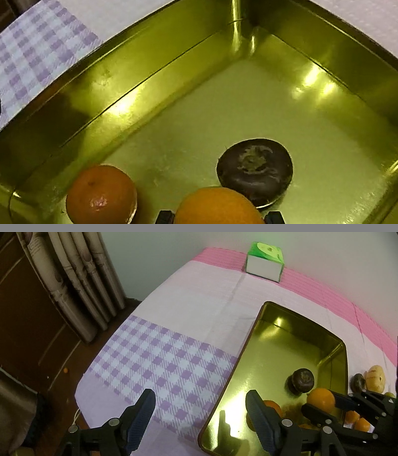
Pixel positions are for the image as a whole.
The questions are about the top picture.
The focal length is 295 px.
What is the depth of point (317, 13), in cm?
16.1
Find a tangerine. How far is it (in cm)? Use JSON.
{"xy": [101, 199], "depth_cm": 13.6}
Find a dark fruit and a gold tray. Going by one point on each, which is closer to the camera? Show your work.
Dark fruit: pixel (254, 173), depth ≈ 14.1 cm
Gold tray: pixel (321, 21), depth ≈ 16.3 cm
Comparison: 14.1 < 16.3
Closer to the camera: dark fruit
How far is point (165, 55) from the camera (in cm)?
19.7
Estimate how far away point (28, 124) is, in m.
0.15
